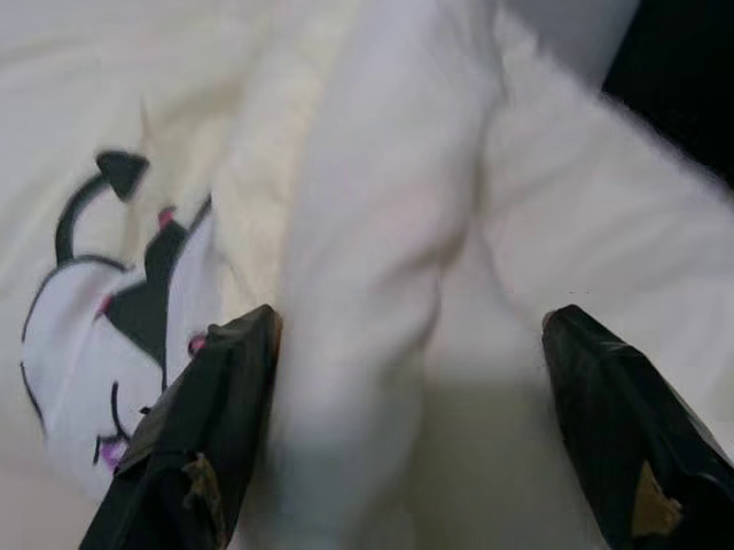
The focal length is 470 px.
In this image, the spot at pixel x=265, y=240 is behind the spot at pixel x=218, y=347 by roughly 4 cm.
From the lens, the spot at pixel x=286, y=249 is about 12 cm away.
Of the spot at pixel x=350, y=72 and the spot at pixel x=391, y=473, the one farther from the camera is the spot at pixel x=350, y=72.
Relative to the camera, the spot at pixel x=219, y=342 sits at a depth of 8 cm.
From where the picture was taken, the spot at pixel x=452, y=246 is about 11 cm away.
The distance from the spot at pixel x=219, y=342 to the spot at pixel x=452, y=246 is 5 cm.
